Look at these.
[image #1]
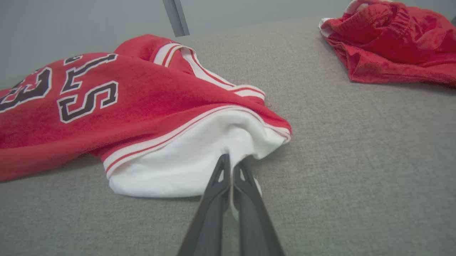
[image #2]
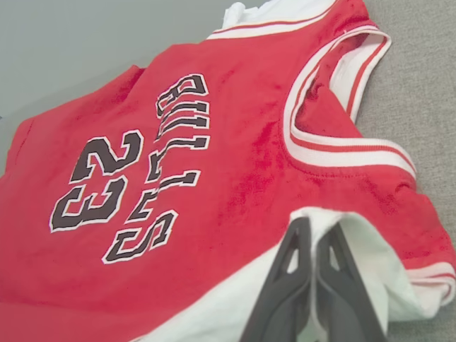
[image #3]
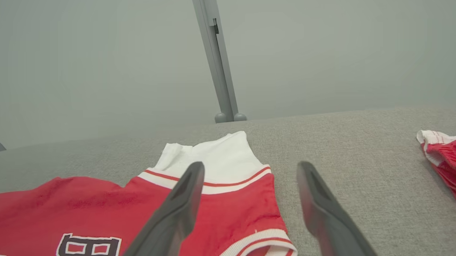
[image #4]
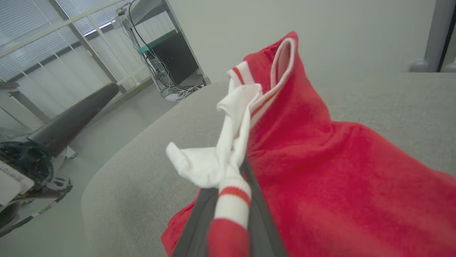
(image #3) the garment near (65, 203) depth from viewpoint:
24.9 centimeters
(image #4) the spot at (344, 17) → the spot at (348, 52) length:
10.3 centimeters
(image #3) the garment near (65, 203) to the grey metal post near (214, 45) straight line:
52.2 centimeters
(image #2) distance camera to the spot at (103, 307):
22.2 centimeters
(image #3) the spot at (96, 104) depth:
81.6 centimeters
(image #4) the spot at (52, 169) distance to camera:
13.5 centimeters
